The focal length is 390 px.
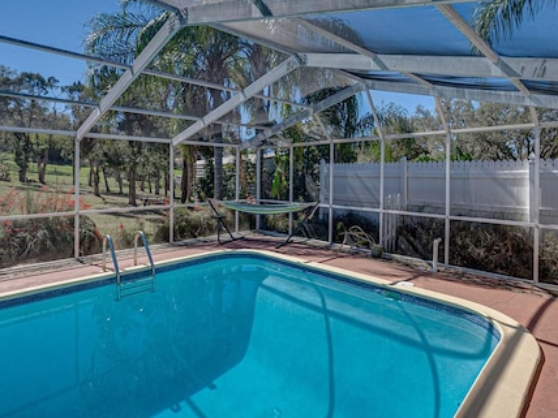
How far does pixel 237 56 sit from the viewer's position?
6.23 m

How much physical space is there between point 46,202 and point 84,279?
7.49 ft

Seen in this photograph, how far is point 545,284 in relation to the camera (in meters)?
5.74

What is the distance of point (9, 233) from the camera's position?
716cm

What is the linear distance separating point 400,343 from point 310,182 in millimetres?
5322

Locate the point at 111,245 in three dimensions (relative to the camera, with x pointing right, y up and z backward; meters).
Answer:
(-2.51, -0.52, -6.21)

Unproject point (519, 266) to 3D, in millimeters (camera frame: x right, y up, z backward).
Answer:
(3886, -912, -6116)

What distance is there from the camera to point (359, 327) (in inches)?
203

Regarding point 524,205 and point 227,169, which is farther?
point 227,169

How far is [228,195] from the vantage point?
10607 millimetres

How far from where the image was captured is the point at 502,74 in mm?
3693

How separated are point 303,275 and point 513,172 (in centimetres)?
393

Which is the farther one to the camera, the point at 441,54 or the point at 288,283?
the point at 288,283

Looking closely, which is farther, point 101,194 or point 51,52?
point 101,194

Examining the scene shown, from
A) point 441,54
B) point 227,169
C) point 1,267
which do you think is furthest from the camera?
point 227,169

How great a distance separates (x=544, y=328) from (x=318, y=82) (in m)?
4.60

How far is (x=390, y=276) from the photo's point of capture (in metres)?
6.34

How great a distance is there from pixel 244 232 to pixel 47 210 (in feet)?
14.7

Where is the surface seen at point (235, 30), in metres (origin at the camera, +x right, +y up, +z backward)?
(-0.45, 1.88, -3.96)

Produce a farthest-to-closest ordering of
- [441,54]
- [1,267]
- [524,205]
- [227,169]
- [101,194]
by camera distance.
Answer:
[227,169] > [101,194] > [1,267] > [524,205] > [441,54]

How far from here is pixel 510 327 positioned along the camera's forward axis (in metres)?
4.30

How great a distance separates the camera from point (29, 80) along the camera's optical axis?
553cm

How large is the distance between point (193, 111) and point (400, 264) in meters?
4.94
